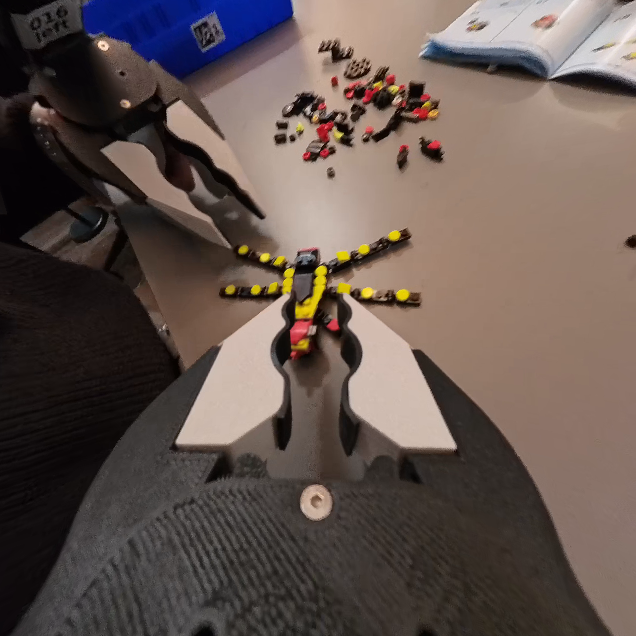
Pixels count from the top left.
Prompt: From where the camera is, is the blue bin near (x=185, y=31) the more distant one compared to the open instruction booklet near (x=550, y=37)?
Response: yep

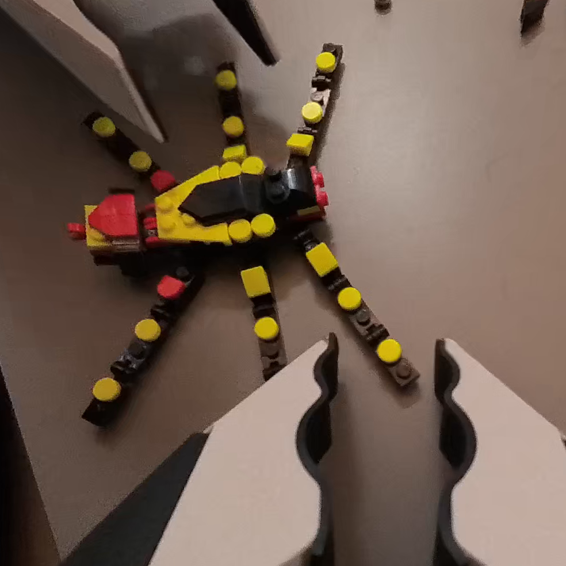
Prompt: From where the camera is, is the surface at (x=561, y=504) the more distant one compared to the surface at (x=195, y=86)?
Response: nope

